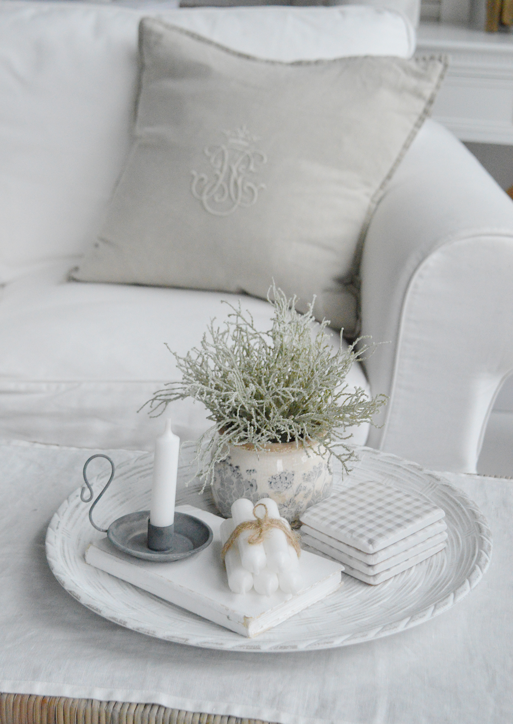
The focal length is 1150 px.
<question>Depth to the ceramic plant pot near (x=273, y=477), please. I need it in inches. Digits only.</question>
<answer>45.8</answer>
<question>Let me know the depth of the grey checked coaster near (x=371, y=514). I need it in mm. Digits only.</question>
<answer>1135</answer>
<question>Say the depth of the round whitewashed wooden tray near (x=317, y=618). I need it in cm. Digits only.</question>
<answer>102.8</answer>
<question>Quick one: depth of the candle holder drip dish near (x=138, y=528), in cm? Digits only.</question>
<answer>111.5</answer>
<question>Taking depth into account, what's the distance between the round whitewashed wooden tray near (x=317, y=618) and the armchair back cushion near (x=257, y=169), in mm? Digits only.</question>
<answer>919</answer>
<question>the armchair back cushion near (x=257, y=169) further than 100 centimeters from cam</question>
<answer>Yes</answer>
